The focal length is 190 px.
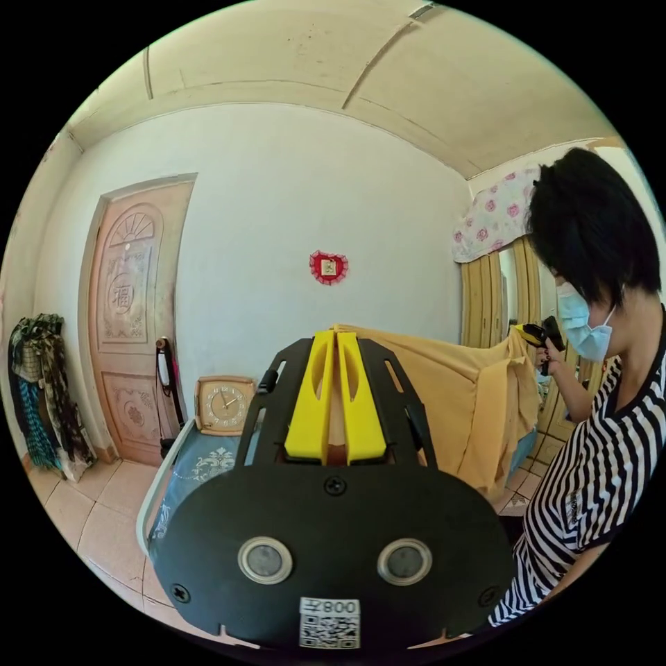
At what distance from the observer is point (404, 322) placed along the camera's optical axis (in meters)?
1.661

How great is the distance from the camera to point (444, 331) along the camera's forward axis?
1875 mm

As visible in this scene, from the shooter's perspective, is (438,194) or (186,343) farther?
(438,194)

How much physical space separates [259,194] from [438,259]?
1757 millimetres

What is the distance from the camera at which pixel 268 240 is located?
1211mm

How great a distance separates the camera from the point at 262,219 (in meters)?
1.175

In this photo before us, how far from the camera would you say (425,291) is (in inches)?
68.02

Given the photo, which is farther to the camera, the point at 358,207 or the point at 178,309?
the point at 358,207

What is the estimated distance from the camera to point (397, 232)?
5.105 ft

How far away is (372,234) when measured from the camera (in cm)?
147.2

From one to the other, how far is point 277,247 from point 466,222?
7.082 ft

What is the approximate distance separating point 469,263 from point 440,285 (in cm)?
49.8

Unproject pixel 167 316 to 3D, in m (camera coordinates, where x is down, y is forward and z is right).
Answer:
(-0.163, 1.031, -1.146)

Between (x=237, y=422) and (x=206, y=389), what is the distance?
304 mm

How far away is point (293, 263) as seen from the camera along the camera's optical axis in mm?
1290

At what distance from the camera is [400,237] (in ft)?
5.159

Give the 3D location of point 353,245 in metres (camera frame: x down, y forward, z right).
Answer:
(-0.743, 1.425, 0.142)

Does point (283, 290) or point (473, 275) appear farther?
point (473, 275)

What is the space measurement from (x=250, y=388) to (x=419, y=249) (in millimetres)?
1887

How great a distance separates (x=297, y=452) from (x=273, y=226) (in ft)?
4.877

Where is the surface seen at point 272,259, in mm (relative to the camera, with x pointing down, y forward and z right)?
(-556, 1237, -434)
